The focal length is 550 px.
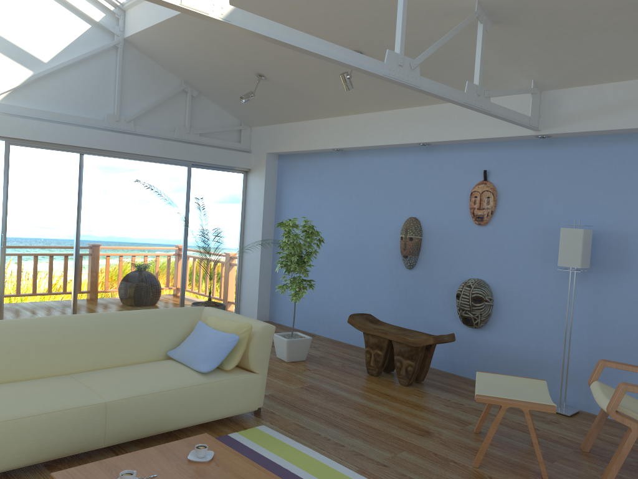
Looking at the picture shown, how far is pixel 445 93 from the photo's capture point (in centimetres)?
359

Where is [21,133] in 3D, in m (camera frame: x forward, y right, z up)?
(5.43, -2.92, 1.04)

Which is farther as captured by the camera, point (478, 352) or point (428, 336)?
point (478, 352)

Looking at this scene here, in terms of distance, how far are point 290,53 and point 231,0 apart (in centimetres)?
76

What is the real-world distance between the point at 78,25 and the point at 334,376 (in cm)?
447

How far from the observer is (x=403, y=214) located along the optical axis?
227 inches

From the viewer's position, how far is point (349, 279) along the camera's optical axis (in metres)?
6.31

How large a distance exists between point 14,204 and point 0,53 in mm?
1463

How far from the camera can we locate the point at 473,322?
198 inches

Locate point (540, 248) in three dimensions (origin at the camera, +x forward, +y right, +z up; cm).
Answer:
(470, 188, -8)

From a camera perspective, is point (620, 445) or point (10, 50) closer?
point (620, 445)

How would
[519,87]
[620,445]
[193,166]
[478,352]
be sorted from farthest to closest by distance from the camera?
[193,166]
[478,352]
[519,87]
[620,445]

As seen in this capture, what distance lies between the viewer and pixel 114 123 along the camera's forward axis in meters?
6.10

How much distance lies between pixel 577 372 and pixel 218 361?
289 centimetres

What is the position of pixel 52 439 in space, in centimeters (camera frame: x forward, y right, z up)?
(284, -137, -103)

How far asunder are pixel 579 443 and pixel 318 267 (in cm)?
358

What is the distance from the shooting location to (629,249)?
4198mm

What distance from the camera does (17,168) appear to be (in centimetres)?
548

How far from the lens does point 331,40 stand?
4.81 meters

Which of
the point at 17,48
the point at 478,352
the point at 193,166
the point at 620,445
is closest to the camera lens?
the point at 620,445

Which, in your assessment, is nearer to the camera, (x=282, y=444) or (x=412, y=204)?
(x=282, y=444)

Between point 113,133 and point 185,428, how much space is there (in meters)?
3.70

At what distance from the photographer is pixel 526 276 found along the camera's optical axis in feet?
15.7
